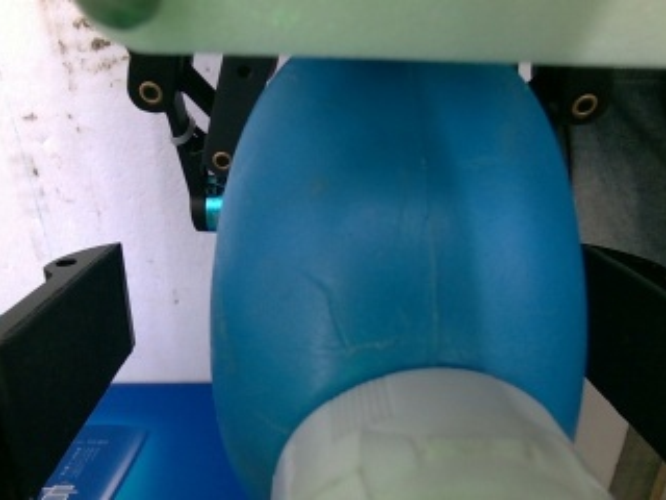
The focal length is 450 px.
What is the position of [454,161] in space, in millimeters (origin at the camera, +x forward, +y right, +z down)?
(56, 15, -11)

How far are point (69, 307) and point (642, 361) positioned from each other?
0.099 meters

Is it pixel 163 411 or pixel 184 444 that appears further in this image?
pixel 163 411

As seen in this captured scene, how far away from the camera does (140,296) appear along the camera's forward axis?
0.949 ft

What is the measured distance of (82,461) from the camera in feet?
0.799

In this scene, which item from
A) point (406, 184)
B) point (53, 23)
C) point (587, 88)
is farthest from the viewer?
point (53, 23)

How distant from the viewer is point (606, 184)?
0.364 meters

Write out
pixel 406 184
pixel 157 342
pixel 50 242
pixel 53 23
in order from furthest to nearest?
pixel 157 342 → pixel 50 242 → pixel 53 23 → pixel 406 184

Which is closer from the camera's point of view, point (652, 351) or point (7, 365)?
point (7, 365)

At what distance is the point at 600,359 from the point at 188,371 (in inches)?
10.86

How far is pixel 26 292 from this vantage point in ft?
0.931

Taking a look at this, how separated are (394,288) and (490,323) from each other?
1.2 centimetres

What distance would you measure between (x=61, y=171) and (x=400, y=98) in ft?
0.872

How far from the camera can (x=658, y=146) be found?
1.153 feet

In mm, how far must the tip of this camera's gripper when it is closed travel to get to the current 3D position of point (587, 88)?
79

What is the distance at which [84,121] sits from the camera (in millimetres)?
250

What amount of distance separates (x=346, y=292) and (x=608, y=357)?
5.8cm

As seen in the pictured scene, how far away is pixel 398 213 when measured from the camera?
0.054m

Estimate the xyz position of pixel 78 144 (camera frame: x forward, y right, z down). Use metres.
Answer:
(0.254, -0.149, -0.062)

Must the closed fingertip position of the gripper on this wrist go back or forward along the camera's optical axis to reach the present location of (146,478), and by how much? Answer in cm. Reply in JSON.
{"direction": "forward", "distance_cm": 12.1}

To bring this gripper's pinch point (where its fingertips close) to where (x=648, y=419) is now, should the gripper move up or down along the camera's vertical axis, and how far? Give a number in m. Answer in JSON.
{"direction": "down", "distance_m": 0.022}

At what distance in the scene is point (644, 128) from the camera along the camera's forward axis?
1.158ft

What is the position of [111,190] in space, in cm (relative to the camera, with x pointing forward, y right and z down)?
(26.5, -13.4, -3.6)

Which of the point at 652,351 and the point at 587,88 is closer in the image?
the point at 652,351

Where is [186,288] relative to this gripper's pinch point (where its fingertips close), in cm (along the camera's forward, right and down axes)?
(17.6, -9.8, 1.8)

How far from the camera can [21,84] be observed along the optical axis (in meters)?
0.241

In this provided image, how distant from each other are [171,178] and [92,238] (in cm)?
6.6
